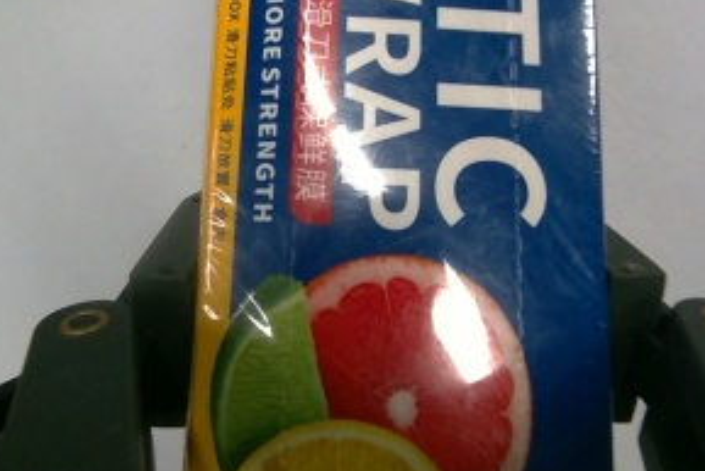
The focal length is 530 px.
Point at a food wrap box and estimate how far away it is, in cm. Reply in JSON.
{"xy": [403, 362], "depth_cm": 6.8}
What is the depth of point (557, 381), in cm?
6.8
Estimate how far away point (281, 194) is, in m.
0.07
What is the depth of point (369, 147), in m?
0.07
